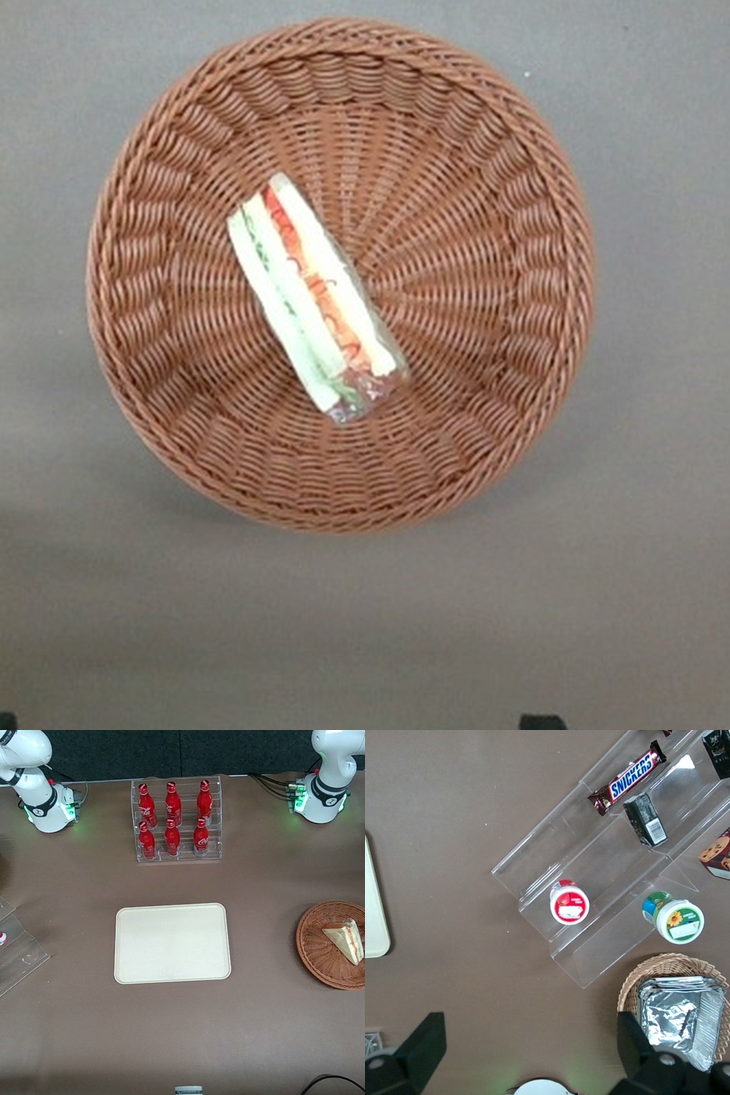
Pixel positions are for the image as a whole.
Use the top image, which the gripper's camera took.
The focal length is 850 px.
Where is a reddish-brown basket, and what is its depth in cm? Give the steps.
Position in the image: (510, 138)
Endpoints: (340, 20), (340, 531)
Size in the image = 531 − 20 = 511 px
Actual size ≈ 29.2 cm
Distance = focal length × actual size / size in the image = 850 × 29.2 / 511 = 48.6 cm
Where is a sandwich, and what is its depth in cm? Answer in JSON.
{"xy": [311, 296], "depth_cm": 45.1}
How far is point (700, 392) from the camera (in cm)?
56.8
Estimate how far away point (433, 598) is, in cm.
61.4
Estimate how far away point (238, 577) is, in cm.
60.7
